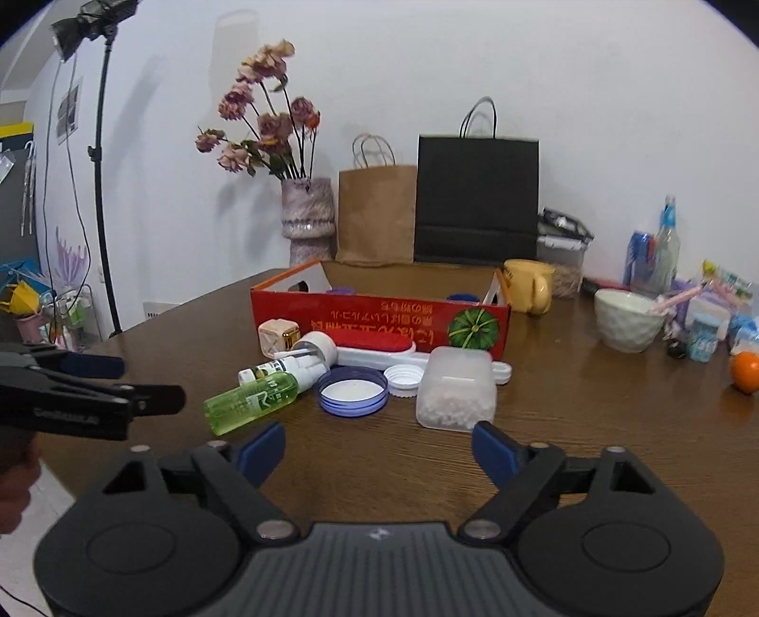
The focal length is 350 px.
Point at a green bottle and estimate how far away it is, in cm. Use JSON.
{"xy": [246, 403], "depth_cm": 27.7}
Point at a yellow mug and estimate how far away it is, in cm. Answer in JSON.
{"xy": [528, 279], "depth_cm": 54.6}
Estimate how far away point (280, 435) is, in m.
0.121
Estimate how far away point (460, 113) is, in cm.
67.4
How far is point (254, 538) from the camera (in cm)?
5.2
